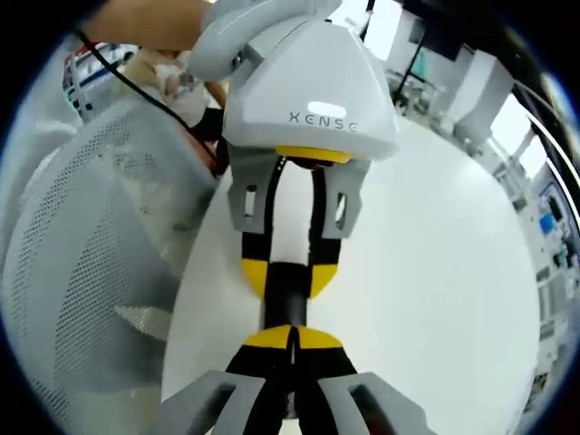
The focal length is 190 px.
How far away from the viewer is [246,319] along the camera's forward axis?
0.533 feet

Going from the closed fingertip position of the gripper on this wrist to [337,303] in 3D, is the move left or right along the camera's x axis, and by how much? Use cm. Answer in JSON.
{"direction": "right", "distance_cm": 3.6}

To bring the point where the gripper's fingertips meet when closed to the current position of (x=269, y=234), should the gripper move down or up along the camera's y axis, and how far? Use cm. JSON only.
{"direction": "up", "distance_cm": 5.4}

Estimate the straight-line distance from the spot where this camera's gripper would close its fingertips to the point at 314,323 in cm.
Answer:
5.3

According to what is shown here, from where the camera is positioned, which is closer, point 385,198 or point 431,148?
point 385,198

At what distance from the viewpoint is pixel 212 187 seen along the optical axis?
241 millimetres

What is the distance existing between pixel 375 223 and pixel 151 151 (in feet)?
0.912

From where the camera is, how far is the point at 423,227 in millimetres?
248

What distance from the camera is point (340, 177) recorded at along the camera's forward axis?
0.119 m

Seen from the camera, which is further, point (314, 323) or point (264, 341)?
point (314, 323)

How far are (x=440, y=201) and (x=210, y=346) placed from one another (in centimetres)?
43.1

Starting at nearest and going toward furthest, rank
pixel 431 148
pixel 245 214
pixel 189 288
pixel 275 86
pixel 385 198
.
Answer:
1. pixel 275 86
2. pixel 245 214
3. pixel 189 288
4. pixel 385 198
5. pixel 431 148

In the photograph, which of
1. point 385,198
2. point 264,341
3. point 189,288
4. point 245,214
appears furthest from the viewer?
point 385,198

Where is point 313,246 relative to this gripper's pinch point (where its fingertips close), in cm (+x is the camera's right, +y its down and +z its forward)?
(0.6, -4.4, 1.9)

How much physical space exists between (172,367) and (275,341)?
0.458ft

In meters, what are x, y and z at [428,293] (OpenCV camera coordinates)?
(0.181, 0.080, 0.195)

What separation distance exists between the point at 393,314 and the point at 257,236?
0.171 meters

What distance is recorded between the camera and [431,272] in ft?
0.691

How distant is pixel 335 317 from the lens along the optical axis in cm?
17.3

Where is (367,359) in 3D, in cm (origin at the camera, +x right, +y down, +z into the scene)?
(7.9, 13.0, 15.3)

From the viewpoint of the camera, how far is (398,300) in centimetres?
18.7

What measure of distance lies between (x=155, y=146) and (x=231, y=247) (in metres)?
0.139

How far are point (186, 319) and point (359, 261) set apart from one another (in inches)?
7.64

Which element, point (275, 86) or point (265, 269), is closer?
point (275, 86)

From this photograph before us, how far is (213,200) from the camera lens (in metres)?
0.223

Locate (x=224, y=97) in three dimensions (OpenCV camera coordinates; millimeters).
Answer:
(-322, -656, 724)

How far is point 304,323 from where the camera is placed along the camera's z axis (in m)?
0.158
